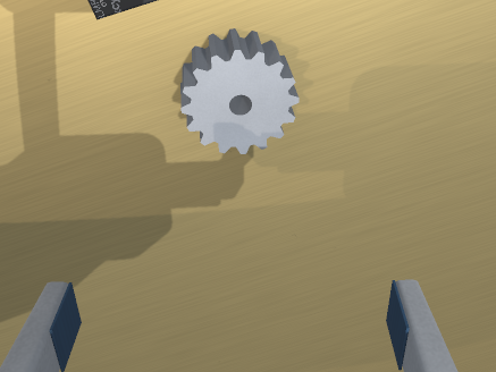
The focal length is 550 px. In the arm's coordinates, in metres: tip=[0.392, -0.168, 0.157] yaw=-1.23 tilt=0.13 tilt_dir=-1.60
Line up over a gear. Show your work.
Gear: pixel (230, 81)
Spot straight below the gripper: (210, 95)
Offset right in the picture ≈ 0.008 m
Offset up in the picture ≈ 0.006 m
Picture right, in the arm's axes = (cos(yaw), sin(yaw)) = (cos(-1.23), sin(-1.23)) = (0.334, -0.942)
Picture up, in the arm's axes = (-sin(yaw), cos(yaw)) = (0.942, 0.334)
Move = offset right × picture right + offset up × picture up = 0.008 × (0.334, -0.942) + 0.006 × (0.942, 0.334) = (0.008, -0.006) m
New position = tip + move = (0.392, -0.168) + (0.008, -0.006) = (0.400, -0.174) m
Distance to move = √(0.008² + (-0.006)²) = 0.010 m
Already lined up (within 0.02 m)? 0.010 < 0.02, so yes
